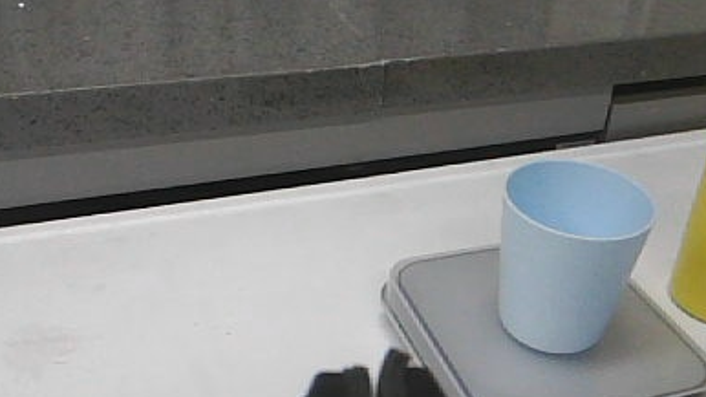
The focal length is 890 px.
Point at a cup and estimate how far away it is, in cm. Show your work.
Pixel: (578, 220)
Edges: (562, 352), (584, 163)
Size in pixels = √((584 - 562)² + (352 - 163)²) = 190 px
Actual size ≈ 10.0 cm
Depth = focal length × actual size / size in pixels = 890 × 10.0 / 190 = 46.8 cm
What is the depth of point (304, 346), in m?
0.52
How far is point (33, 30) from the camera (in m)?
0.64
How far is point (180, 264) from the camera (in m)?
0.58
